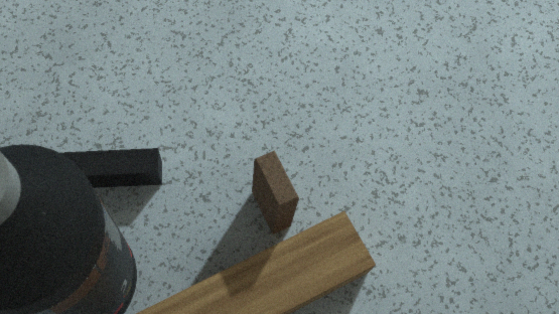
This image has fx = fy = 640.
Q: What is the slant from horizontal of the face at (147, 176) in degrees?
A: 88 deg
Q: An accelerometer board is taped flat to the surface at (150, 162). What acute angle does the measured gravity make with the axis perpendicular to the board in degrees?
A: 0 deg
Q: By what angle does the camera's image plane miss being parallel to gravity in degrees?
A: 68 deg
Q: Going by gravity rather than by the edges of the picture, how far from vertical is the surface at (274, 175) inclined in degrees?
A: 90 deg
